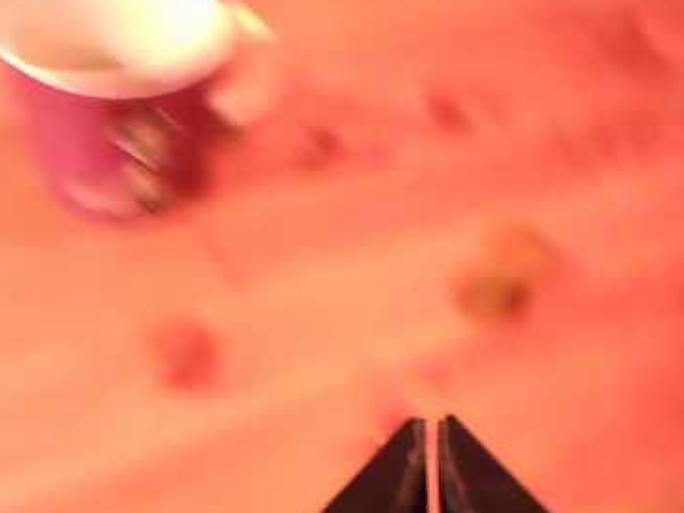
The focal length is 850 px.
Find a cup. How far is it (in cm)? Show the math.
Pixel: (116, 48)
Endpoints: (25, 115), (243, 8)
Apparent size = sqrt((243 - 25)^2 + (115 - 8)^2) = 243 px
Actual size: about 9.7 cm
Distance = focal length * actual size / apparent size = 850 * 9.7 / 243 = 33.9 cm
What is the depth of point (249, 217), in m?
0.372
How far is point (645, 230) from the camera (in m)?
0.399
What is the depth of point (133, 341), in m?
0.324
